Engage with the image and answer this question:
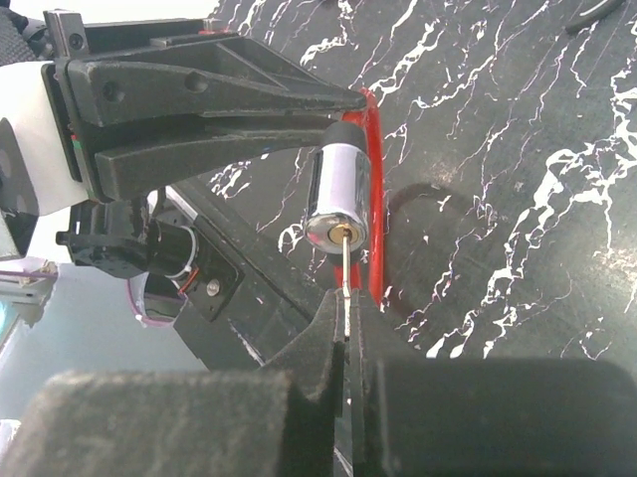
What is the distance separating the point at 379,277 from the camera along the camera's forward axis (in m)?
0.381

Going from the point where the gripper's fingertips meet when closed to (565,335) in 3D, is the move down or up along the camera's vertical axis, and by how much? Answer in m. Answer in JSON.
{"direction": "down", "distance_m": 0.050}

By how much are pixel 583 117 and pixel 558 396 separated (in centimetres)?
35.7

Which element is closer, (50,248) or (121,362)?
(50,248)

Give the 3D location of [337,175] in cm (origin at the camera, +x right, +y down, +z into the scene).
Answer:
(0.8, -2.4, 16.3)

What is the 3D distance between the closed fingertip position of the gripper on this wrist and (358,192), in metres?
0.040

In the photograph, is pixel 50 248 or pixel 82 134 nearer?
pixel 82 134

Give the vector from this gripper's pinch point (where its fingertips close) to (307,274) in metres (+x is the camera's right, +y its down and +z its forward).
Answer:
(-0.016, 0.018, 0.293)

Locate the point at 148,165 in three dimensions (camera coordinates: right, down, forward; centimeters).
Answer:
(-7.3, -3.2, 19.4)

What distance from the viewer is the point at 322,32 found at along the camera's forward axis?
1.675 ft

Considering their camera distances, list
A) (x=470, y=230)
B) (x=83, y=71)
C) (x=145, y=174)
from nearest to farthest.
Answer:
(x=83, y=71) < (x=145, y=174) < (x=470, y=230)

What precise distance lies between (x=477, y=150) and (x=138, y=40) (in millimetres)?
271

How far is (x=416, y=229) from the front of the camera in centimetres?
37.9

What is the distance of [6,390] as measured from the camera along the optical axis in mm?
756

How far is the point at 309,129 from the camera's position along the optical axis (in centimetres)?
21.3

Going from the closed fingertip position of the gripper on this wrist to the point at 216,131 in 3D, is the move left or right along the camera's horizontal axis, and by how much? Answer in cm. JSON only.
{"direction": "left", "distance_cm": 5.3}

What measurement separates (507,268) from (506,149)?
0.101 metres

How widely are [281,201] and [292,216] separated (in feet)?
0.089

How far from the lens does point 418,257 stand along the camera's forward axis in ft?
1.220

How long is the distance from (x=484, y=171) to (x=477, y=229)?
0.050 metres

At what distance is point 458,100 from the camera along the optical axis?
38.4 centimetres

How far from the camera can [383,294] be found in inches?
15.05

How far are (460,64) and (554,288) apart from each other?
22.3 centimetres

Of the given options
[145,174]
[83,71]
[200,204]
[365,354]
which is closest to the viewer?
[365,354]

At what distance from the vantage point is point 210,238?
544mm

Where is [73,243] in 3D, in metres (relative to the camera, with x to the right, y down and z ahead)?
(-0.226, 0.005, 0.418)
